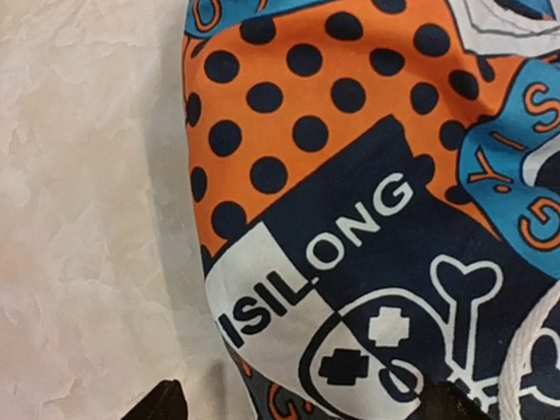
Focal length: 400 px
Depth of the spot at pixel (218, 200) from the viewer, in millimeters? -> 133
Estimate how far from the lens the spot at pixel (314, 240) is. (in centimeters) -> 13.4
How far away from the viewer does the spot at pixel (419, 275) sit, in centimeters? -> 12.9
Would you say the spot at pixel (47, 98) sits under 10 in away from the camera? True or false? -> true
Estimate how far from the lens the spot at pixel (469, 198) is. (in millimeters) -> 137
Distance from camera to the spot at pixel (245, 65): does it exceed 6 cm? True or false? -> true
